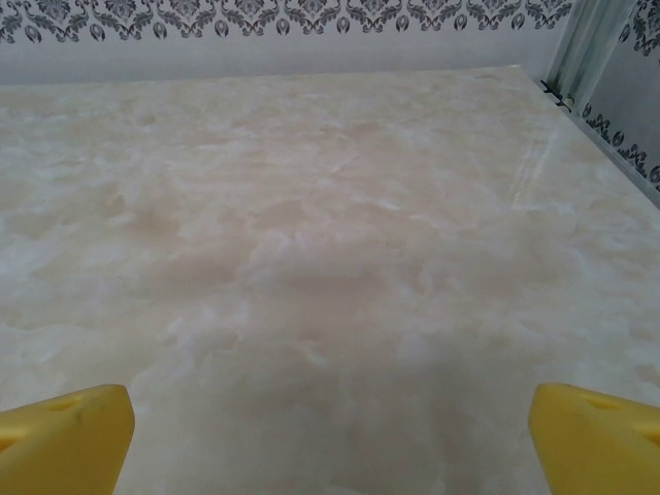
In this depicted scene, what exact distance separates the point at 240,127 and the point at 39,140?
6.47 inches

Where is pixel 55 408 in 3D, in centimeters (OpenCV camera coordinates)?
(-5.3, 3.0, 7.8)

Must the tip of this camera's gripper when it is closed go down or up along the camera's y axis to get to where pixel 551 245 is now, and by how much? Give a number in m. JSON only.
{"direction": "up", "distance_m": 0.039}

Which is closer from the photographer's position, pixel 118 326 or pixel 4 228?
pixel 118 326

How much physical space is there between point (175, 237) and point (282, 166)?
9.7 centimetres

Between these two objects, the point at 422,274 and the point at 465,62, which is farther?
the point at 465,62

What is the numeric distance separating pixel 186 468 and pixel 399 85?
14.58 inches

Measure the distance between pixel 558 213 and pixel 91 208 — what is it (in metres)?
0.312

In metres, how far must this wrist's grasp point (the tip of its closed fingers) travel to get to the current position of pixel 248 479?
0.091

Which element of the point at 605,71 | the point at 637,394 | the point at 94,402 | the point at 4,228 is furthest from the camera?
the point at 605,71

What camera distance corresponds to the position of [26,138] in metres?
0.333

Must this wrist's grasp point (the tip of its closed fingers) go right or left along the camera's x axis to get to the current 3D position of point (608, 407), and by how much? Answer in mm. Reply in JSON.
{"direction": "right", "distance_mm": 53}

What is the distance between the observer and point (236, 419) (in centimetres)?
17.4

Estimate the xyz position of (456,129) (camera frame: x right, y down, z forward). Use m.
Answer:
(0.107, -0.104, 0.343)

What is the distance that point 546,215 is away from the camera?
0.876 feet

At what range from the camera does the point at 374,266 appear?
235mm

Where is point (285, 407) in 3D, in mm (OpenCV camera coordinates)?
(-20, 69, 178)

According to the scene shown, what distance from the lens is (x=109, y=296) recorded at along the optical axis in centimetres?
22.0

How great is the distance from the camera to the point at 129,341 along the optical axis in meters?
0.200

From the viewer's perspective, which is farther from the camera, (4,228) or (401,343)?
(4,228)

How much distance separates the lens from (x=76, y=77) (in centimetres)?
41.6

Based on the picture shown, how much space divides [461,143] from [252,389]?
25.1 centimetres

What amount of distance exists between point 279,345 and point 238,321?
0.027 meters

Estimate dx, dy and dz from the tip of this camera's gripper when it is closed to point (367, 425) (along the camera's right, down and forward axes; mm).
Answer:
(15, 39, 79)

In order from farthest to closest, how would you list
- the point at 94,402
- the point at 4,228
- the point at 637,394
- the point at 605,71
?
1. the point at 605,71
2. the point at 4,228
3. the point at 637,394
4. the point at 94,402

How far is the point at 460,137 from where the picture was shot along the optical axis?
334 millimetres

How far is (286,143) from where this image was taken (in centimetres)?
32.6
